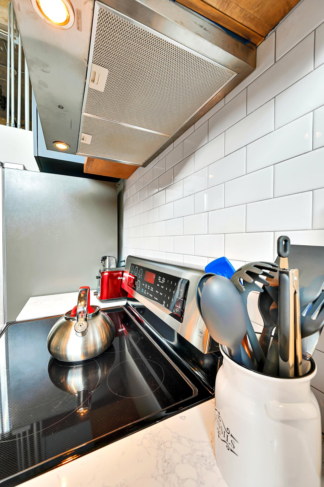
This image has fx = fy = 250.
The real-world distance between the metal tongs at pixel (289,315) and the cooktop burner ring at pixel (148,378) is approximately 17.8 inches.
Comparing the metal tongs and the stainless steel kettle, the smaller distance from the camera belongs to the metal tongs.
Measured from the camera, the cooktop burner ring at pixel (148,378) is 25.8 inches away.
In camera coordinates, pixel (286,82) has a depth of 21.5 inches.
Of pixel (238,43) and pixel (52,10), the one in front from the camera's view is pixel (52,10).
The camera's distance to pixel (170,416) comes out to 20.5 inches.
Taking depth into account, pixel (286,82) and the stainless steel kettle at pixel (80,332) are 32.3 inches apart.
